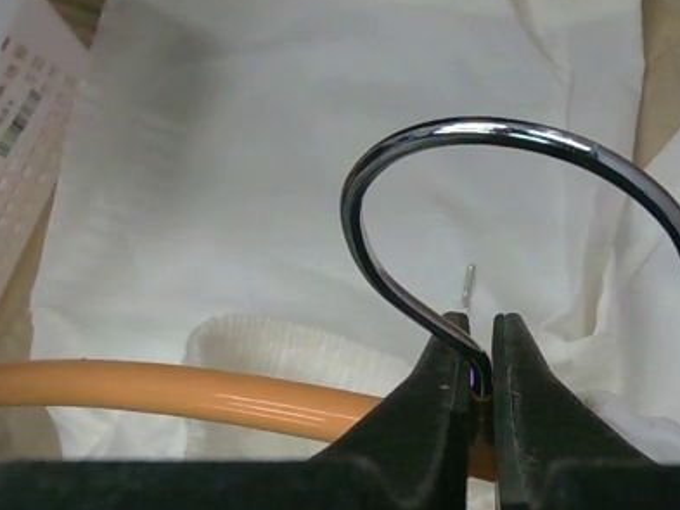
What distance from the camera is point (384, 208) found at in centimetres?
38.3

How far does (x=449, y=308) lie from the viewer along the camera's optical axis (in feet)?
1.166

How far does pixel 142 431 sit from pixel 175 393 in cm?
26.5

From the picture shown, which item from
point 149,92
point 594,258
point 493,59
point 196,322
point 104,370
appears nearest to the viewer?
point 104,370

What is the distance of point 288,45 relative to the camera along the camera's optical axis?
0.427m

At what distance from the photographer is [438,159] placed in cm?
37.6

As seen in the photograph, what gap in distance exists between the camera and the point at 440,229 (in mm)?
369

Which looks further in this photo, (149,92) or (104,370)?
(149,92)

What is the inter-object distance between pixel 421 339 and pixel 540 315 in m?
0.059

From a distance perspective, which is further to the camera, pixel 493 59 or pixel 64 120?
pixel 64 120

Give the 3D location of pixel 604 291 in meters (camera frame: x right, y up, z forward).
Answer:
(0.121, -0.017, 0.329)

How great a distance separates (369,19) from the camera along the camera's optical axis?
1.342 feet

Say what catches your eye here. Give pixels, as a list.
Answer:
- chrome hook (506, 130)

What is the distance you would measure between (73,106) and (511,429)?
409 millimetres

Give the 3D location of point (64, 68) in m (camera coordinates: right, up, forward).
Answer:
(-0.141, 0.098, 0.428)

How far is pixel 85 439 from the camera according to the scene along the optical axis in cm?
42.8

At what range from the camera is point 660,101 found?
33.5 cm

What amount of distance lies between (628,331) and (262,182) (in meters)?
0.207
